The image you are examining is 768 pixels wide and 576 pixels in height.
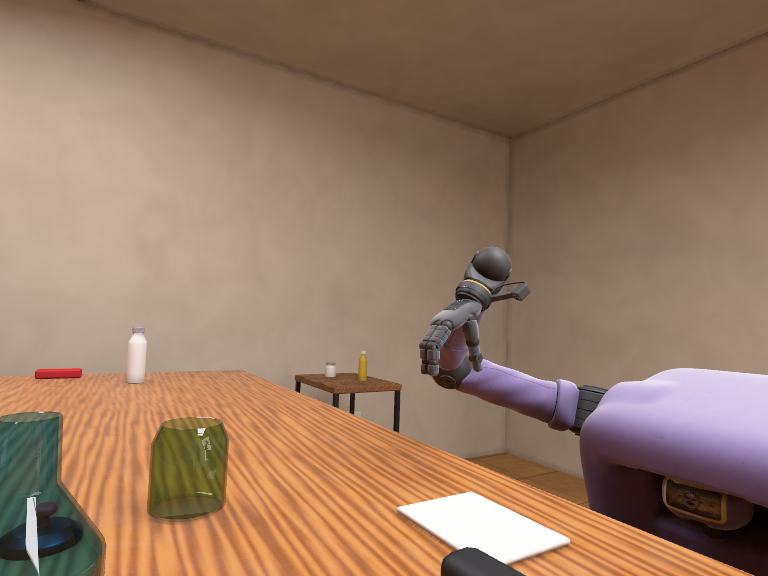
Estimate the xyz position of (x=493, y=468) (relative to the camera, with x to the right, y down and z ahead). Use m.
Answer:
(0.904, 1.490, 3.888)

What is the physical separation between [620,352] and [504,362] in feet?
3.786

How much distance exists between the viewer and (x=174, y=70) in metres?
3.027

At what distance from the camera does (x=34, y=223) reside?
2.613 metres

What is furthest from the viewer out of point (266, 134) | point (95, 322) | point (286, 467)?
point (266, 134)

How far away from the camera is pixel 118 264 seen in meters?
2.818

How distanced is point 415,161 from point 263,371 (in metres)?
2.121

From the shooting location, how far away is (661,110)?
3.355m

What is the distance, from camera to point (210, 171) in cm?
311.8

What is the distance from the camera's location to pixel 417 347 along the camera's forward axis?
154.76 inches

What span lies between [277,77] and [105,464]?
316.2cm

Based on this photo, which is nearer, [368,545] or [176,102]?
[368,545]

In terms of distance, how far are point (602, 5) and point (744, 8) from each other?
79.0cm

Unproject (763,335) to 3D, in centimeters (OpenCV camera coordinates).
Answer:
(222.3, 27.8, 275.9)

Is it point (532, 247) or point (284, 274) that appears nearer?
point (284, 274)

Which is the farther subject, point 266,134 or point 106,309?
point 266,134

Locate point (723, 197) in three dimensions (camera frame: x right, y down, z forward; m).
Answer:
(2.151, -0.573, 2.984)

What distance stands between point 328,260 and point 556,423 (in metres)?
2.724

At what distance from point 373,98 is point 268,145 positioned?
1.018 m

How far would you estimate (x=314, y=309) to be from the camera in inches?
136.34

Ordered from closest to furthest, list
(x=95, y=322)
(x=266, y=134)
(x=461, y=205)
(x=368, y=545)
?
(x=368, y=545)
(x=95, y=322)
(x=266, y=134)
(x=461, y=205)

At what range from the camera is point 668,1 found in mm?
2605

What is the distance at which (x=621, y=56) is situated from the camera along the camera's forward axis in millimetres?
3147
